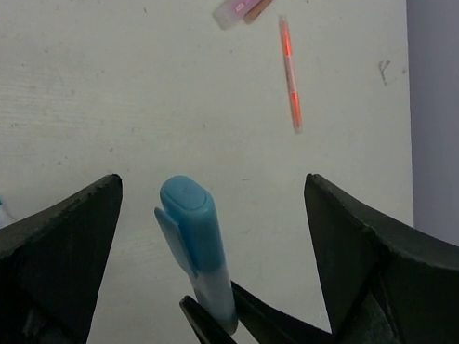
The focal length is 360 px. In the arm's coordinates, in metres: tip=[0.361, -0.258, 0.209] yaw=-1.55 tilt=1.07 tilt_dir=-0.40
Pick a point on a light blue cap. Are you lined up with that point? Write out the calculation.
Light blue cap: at (189, 223)
Spot straight below the gripper: (83, 169)
Gap right in the image: about -0.018 m, ignoring height (the point only appears right of the landing spot because of the viewpoint)
Gap up in the image: about -0.013 m
Image right, in the arm's axes = (cos(yaw), sin(yaw)) = (cos(-1.55), sin(-1.55)) = (0.021, -1.000)
Image up, in the arm's axes = (-sin(yaw), cos(yaw)) = (1.000, 0.021)
Move = gap right * image right + gap up * image up = -0.018 * (0.021, -1.000) + (-0.013) * (1.000, 0.021) = (-0.013, 0.018) m
Goal = tip + move = (0.361, -0.258) + (-0.013, 0.018) = (0.348, -0.240) m
Distance to move = sqrt((-0.013)^2 + 0.018^2) = 0.022 m
Lined up (within 0.02 m)? 0.022 >= 0.02, so no
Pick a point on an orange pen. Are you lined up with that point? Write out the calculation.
Orange pen: at (285, 41)
Spot straight below the gripper: (83, 169)
Gap right in the image: about 0.242 m
Gap up in the image: about 0.159 m
Image right, in the arm's axes = (cos(yaw), sin(yaw)) = (cos(-1.55), sin(-1.55)) = (0.021, -1.000)
Image up, in the arm's axes = (-sin(yaw), cos(yaw)) = (1.000, 0.021)
Move = gap right * image right + gap up * image up = 0.242 * (0.021, -1.000) + 0.159 * (1.000, 0.021) = (0.164, -0.239) m
Goal = tip + move = (0.361, -0.258) + (0.164, -0.239) = (0.525, -0.497) m
Distance to move = sqrt(0.164^2 + (-0.239)^2) = 0.290 m
Lined up (within 0.02 m)? 0.290 >= 0.02, so no
